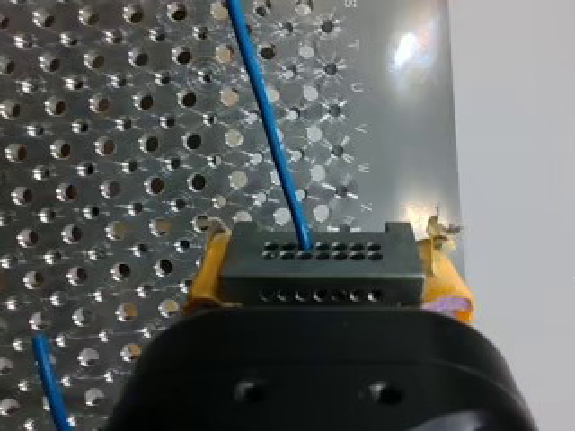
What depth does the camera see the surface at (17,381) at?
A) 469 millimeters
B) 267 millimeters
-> B
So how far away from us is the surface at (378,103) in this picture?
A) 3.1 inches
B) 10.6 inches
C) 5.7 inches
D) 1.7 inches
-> B
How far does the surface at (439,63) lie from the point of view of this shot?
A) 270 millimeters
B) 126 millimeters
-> A
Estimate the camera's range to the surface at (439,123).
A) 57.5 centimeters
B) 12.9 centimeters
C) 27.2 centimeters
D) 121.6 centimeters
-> C
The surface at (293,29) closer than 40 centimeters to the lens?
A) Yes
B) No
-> A
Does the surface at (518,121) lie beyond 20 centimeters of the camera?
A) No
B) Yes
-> B
